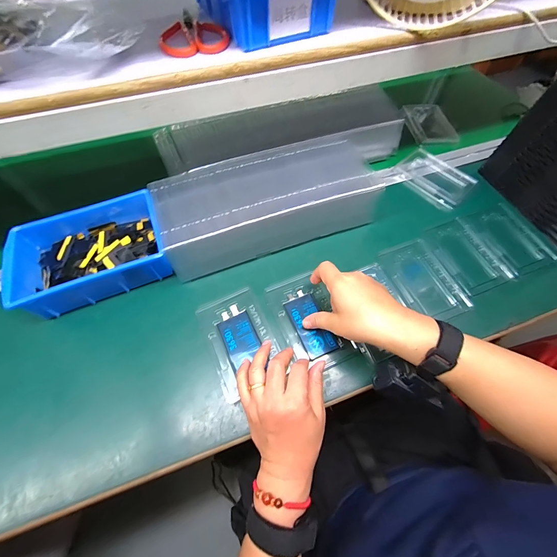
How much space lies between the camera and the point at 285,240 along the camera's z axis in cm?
42.2

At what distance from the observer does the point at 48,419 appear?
13.64 inches

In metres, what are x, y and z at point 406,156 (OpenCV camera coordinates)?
(0.258, -0.248, 0.565)

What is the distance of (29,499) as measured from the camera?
0.313 meters

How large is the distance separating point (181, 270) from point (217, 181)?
5.36 inches

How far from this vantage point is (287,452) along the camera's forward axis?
0.303 m

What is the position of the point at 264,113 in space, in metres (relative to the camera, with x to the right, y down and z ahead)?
(-0.025, -0.298, 0.498)

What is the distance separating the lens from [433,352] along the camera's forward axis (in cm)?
29.0

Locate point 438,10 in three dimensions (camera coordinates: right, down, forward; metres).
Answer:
(0.206, -0.346, 0.347)

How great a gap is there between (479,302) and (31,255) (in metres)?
0.655

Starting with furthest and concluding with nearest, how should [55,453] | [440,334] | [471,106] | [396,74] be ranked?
[471,106] > [396,74] > [55,453] > [440,334]

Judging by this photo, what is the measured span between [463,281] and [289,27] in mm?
412

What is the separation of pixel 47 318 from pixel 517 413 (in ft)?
1.816

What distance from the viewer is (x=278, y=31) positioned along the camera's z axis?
31.2cm

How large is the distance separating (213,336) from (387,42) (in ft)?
1.437

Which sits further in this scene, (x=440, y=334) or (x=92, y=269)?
(x=92, y=269)

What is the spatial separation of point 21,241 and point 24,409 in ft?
0.719

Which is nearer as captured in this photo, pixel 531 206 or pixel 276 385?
pixel 276 385

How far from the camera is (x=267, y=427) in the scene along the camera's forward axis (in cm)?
31.0

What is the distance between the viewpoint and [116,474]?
0.325m

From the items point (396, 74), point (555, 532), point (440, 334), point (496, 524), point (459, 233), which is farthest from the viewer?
point (459, 233)

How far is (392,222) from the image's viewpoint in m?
0.481
